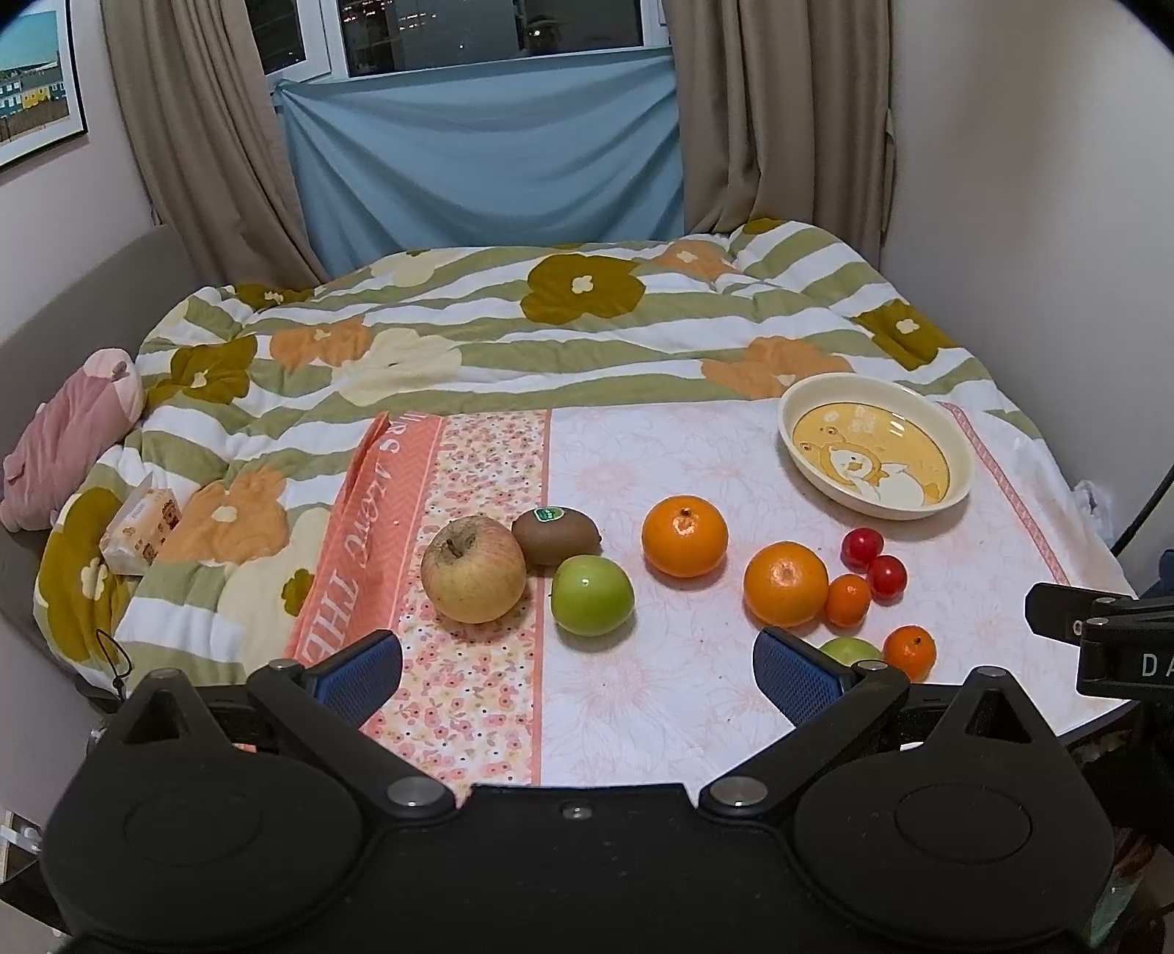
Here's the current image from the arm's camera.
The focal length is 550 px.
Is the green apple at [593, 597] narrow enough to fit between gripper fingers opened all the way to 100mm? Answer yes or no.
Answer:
Yes.
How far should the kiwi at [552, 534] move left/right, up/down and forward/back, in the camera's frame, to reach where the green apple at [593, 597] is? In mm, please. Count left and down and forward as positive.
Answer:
-28, +37, -47
